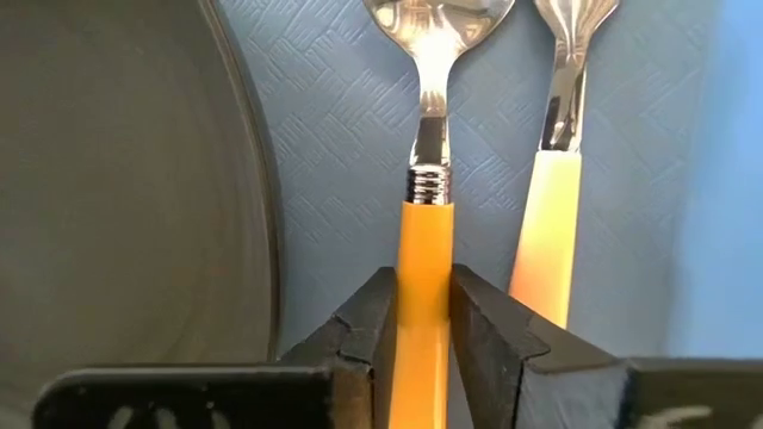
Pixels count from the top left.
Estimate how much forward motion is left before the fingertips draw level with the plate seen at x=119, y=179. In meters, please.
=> 0.038 m in the pointing direction.
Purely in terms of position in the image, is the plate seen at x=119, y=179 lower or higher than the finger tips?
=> The plate seen at x=119, y=179 is higher in the image.
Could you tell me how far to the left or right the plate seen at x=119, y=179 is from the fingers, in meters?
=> 0.107 m to the left.
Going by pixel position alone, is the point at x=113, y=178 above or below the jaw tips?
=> The point at x=113, y=178 appears above the jaw tips in the photo.
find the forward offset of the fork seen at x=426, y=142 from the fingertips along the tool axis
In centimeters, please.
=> The fork seen at x=426, y=142 is 0.9 cm ahead.
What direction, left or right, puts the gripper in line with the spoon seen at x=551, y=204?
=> Right, as far as I can tell.
